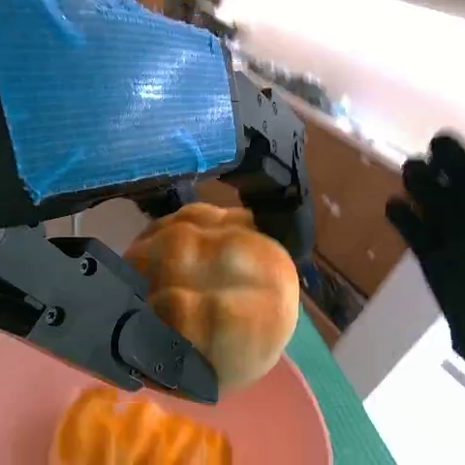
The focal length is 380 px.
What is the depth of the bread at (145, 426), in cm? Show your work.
True span ~ 9.0 cm
Opposite edges: (57, 426), (205, 426)
Span in the image = 205 - 57 = 148 px
Depth = focal length * true span / span in the image = 380 * 9.0 / 148 = 23.1 cm
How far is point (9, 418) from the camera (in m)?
0.19
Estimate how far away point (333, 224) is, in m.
1.89
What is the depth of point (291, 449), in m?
0.25
